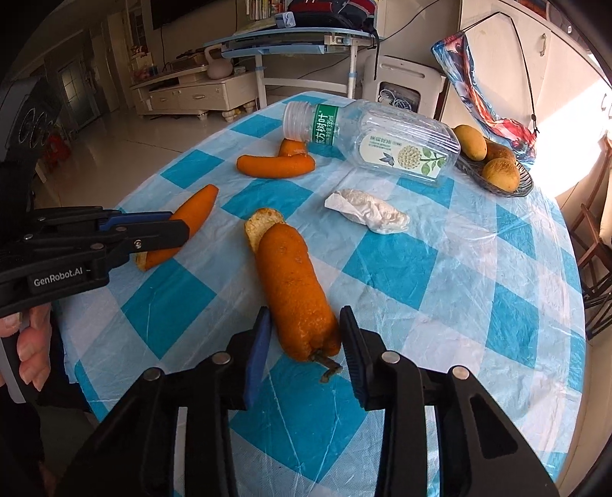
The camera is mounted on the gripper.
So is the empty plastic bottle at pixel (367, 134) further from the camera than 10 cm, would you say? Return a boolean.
True

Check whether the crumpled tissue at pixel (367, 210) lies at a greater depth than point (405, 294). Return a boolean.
True

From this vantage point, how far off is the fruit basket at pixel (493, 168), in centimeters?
Roughly 18.7 cm.

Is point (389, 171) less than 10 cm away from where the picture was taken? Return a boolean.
False

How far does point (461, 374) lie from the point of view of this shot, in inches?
Roughly 2.4 in.

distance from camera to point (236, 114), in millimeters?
Roughly 1303 mm.

